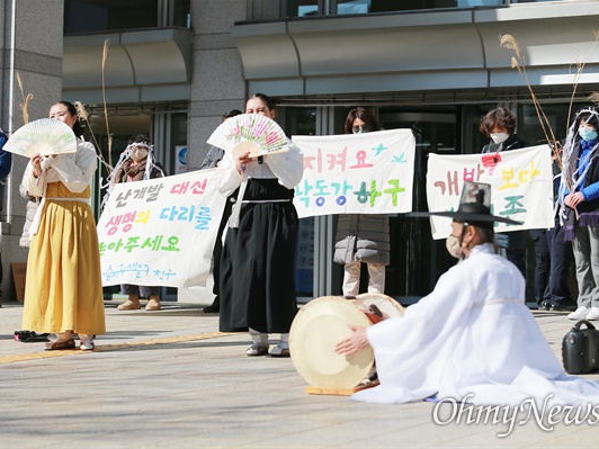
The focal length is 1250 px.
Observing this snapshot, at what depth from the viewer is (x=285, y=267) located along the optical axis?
31.1 feet

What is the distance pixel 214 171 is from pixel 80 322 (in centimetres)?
398

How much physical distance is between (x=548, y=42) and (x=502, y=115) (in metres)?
3.12

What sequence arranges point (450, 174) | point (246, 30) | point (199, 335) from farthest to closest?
point (246, 30), point (450, 174), point (199, 335)

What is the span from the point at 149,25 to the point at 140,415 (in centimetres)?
1261

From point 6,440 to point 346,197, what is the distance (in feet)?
26.0

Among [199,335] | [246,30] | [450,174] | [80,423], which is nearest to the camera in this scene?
[80,423]

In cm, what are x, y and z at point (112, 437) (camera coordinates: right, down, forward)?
(-90, 102, 598)

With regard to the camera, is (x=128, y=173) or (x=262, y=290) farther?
(x=128, y=173)

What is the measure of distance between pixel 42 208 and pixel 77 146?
22.5 inches

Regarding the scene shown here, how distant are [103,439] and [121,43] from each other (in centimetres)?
1250

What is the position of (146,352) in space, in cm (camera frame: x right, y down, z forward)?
(-121, 102, 993)

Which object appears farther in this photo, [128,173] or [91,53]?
[91,53]

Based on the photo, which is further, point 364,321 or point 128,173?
point 128,173

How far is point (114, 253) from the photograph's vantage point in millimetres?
14012

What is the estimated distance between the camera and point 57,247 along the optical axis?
387 inches

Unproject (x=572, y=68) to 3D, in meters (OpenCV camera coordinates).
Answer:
(3.37, -1.93, 15.50)

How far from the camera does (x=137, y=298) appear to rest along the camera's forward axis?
1487 cm

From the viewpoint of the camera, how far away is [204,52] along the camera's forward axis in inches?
694

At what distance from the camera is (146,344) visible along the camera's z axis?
10605 mm

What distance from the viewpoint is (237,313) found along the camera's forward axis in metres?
9.39

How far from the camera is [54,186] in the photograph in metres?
9.89

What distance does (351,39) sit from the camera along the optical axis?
649 inches
